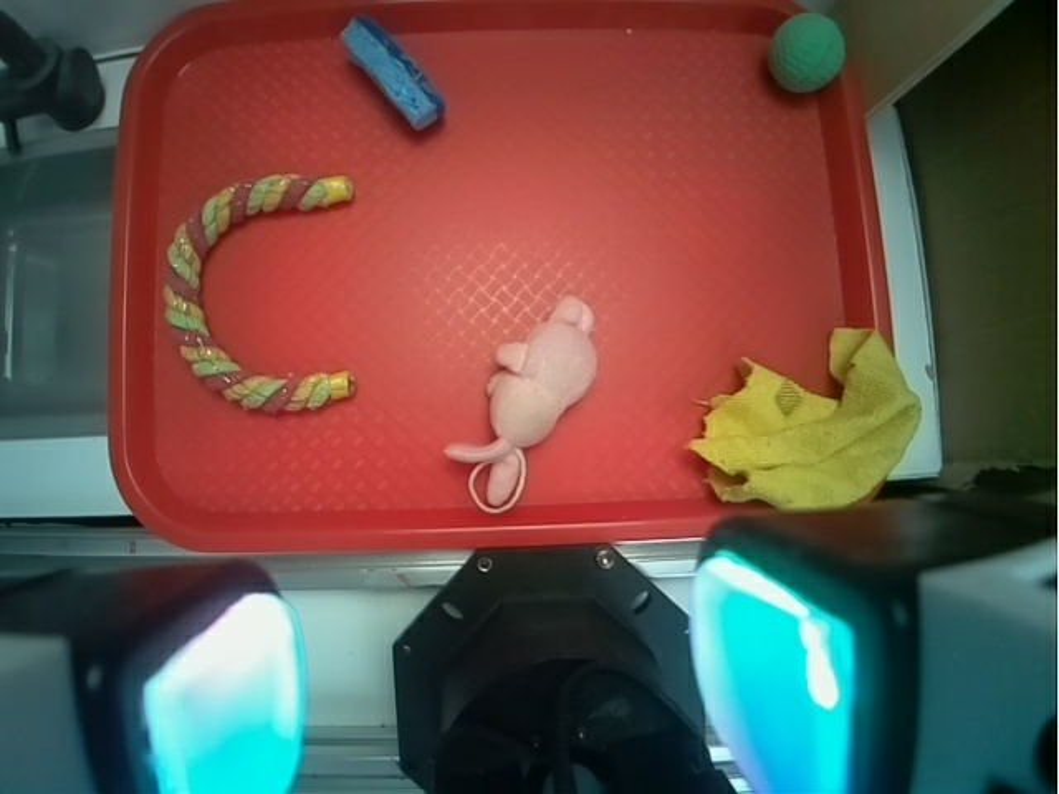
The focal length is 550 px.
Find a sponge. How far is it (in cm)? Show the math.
Position in the image: (392, 71)
Edges: (377, 87), (410, 57)
Span in the image = sqrt((410 - 377)**2 + (87 - 57)**2) = 45 px
Actual span ~ 2.2 cm
Distance = focal length * actual span / span in the image = 550 * 2.2 / 45 = 26.9 cm
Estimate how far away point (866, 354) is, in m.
0.269
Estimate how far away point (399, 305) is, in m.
0.284
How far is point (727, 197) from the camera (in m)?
0.293
